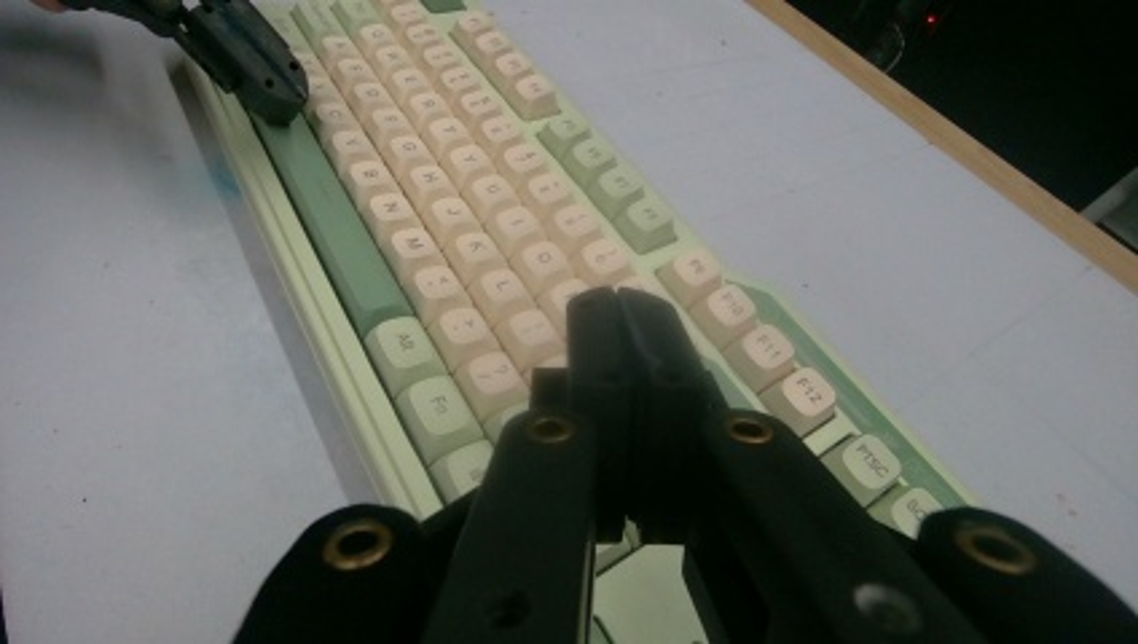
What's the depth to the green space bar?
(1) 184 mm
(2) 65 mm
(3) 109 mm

(1) 184 mm

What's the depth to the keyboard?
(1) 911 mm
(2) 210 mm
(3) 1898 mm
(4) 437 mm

(2) 210 mm

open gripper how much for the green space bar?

17 mm

